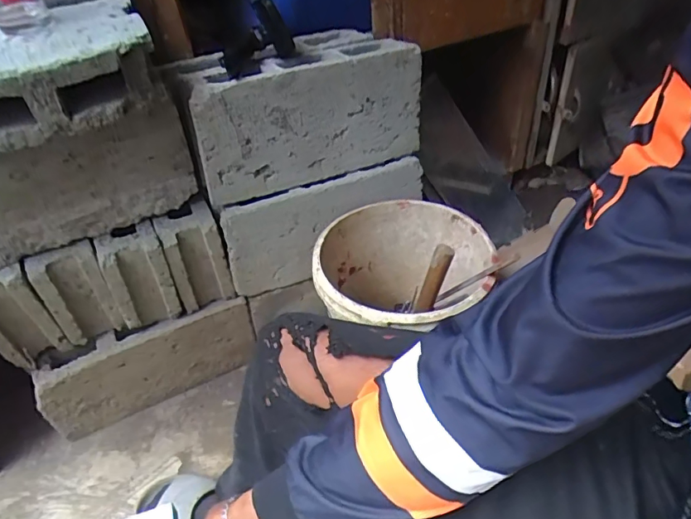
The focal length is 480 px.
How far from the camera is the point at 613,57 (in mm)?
1389

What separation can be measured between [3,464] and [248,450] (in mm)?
650

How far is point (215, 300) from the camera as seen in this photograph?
0.945 m

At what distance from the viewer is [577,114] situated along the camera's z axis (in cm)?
142.5

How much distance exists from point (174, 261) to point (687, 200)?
752mm

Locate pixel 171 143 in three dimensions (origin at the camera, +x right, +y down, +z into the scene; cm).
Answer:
(-27.6, -18.4, 76.7)

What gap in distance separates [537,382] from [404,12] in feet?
3.241

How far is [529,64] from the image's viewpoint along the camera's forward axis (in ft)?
4.424

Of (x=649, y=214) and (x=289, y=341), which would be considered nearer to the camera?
(x=649, y=214)

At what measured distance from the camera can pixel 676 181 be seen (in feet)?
0.715

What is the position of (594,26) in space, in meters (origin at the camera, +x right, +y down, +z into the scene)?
(0.680, -0.635, 1.319)

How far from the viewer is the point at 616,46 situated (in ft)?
4.532

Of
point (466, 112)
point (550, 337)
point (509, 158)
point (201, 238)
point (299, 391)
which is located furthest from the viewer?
point (509, 158)

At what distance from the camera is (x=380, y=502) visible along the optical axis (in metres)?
0.347

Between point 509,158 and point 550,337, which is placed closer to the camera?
point 550,337

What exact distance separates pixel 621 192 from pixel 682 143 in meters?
0.034

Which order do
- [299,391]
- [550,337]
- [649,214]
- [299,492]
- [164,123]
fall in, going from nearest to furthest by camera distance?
[649,214], [550,337], [299,492], [299,391], [164,123]

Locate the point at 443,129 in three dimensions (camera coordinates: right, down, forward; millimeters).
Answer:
(278, -367, 1365)

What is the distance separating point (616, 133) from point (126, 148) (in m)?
1.385

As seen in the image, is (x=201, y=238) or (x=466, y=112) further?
(x=466, y=112)

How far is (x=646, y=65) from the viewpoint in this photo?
4.688 ft

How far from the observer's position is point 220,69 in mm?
762

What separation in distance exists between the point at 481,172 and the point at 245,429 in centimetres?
120.8
